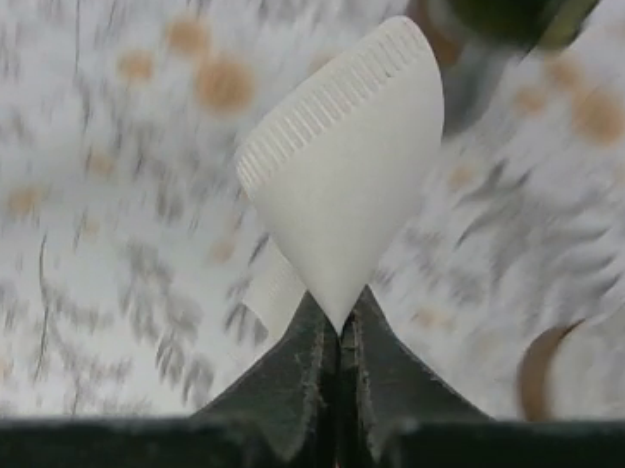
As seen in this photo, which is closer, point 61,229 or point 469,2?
point 469,2

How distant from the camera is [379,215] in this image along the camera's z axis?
0.115 meters

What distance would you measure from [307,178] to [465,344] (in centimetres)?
32.7

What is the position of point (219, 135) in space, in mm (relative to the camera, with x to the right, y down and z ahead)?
(-57, -62, 422)

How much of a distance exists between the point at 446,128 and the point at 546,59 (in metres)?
0.101

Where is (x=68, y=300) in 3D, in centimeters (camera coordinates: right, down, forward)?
(-13.6, 3.7, 38.3)

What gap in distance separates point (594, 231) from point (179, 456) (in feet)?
1.511

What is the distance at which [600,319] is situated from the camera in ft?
1.420

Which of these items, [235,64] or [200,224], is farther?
[235,64]

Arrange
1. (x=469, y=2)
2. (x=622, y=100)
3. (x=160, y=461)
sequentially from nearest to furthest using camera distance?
(x=160, y=461) → (x=469, y=2) → (x=622, y=100)

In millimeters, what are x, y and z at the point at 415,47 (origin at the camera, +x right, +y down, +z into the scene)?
(17, -31, 110)

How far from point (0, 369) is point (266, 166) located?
313 mm

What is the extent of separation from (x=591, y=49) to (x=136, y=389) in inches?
15.43

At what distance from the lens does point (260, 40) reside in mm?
443

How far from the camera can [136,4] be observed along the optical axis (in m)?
0.435

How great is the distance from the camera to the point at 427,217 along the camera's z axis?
43.1 centimetres

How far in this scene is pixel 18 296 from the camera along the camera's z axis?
37.9 cm

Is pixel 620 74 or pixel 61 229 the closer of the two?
pixel 61 229

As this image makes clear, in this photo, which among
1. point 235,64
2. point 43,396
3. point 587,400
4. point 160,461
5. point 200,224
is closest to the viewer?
point 160,461

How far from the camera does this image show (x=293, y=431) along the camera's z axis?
0.240ft

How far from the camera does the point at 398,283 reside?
41.7 centimetres

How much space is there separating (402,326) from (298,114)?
316mm

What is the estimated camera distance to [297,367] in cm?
9.6
